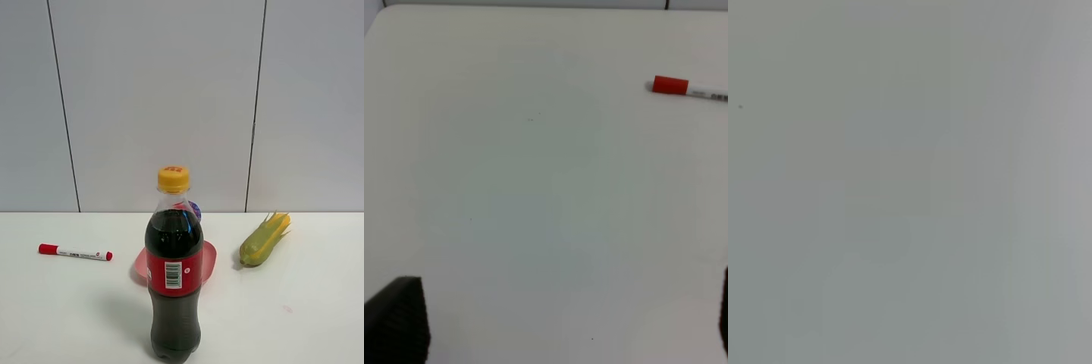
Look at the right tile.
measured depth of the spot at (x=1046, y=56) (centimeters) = 43.1
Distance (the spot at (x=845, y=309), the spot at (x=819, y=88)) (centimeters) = 9.9
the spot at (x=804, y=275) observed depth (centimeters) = 36.0
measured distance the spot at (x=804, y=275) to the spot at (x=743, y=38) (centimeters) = 11.4
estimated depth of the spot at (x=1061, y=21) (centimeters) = 44.4
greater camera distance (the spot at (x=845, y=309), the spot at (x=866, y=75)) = spot at (x=866, y=75)
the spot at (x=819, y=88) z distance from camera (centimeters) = 41.5
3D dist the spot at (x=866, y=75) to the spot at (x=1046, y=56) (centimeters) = 6.8
